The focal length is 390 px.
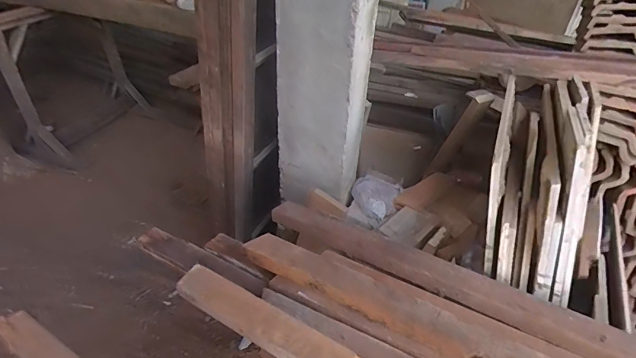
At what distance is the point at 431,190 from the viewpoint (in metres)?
1.23

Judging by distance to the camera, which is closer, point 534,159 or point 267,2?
point 534,159

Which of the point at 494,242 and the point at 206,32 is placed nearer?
the point at 494,242

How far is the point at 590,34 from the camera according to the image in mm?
1303

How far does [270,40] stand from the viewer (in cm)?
98.1

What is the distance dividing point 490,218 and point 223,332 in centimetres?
116.5

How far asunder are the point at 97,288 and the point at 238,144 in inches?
46.83

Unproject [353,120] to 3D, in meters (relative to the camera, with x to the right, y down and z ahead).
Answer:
(0.094, -0.158, 1.035)

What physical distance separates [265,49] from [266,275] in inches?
22.41

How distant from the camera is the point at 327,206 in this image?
3.330 ft

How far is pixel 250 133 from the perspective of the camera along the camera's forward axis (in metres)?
1.10

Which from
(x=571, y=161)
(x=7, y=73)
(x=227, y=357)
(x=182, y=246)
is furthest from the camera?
(x=7, y=73)

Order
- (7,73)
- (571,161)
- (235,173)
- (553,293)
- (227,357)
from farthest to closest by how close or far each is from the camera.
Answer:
(7,73)
(227,357)
(235,173)
(553,293)
(571,161)

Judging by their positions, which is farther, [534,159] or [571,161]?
[534,159]

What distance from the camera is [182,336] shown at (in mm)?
1489

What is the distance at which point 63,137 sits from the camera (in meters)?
2.46

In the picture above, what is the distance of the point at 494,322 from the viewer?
68.1cm

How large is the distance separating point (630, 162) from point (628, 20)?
0.50m

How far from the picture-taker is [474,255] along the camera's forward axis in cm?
100.5

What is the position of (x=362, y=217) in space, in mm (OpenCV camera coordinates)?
(134, 115, 1161)

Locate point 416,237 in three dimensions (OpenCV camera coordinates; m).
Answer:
(0.267, 0.159, 1.050)

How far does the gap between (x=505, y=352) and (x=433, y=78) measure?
1.89 m

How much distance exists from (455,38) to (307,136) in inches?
70.22
